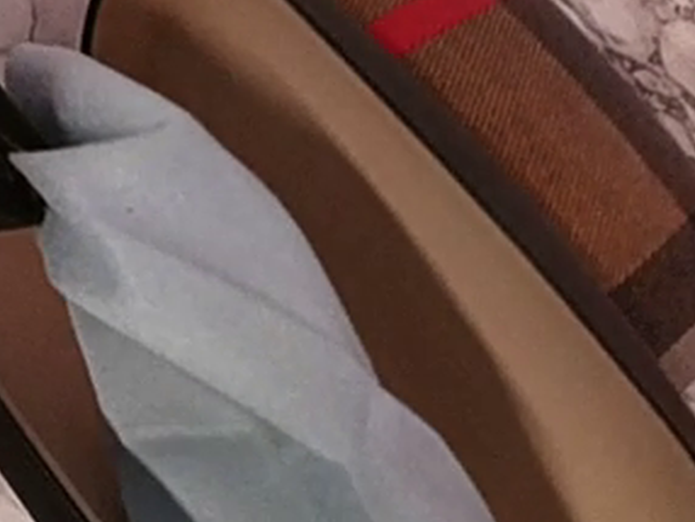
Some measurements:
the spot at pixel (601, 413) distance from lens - 12.4 centimetres
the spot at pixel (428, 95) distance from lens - 14.2 centimetres
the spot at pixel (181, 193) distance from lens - 10.3 centimetres
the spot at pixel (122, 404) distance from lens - 10.9 centimetres
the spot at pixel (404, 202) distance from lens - 13.6 centimetres
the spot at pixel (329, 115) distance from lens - 14.0 centimetres
